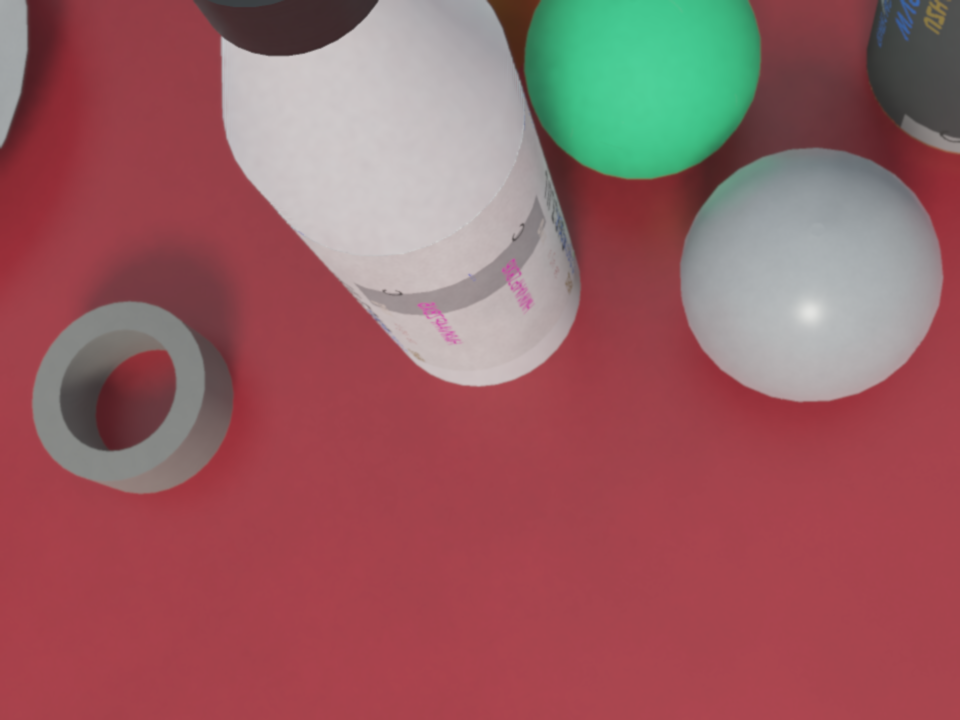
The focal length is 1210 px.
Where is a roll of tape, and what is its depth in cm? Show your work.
Pixel: (85, 377)
Opposite edges: (46, 355), (220, 442)
Size in pixels = sqrt((220 - 46)^2 + (442 - 355)^2) = 195 px
Actual size: about 5.0 cm
Distance = focal length * actual size / size in pixels = 1210 * 5.0 / 195 = 31.0 cm
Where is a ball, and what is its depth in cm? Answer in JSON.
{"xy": [642, 79], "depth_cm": 26.7}
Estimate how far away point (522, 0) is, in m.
0.313
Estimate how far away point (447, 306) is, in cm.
24.8
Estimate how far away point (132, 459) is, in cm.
30.1
